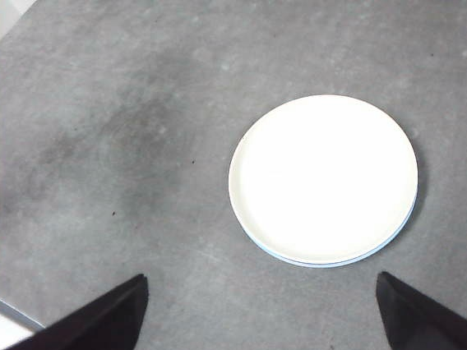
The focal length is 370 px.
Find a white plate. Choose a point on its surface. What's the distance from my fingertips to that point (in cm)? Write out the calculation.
Where the fingertips would meet: at (265, 285), depth ≈ 12.3 cm
White plate: at (324, 176), depth ≈ 43.3 cm
Ahead = object depth - fingertip depth = 43.3 - 12.3 = 31.0 cm
Right of the fingertips ≈ 7.2 cm
Down from the fingertips ≈ -5.3 cm
Distance = sqrt(ahead^2 + right^2 + down^2) = sqrt(31.0^2 + 7.2^2 + (-5.3)^2) = 32.3 cm
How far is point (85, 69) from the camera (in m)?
0.632
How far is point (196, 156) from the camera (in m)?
0.493
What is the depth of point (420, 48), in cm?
49.0
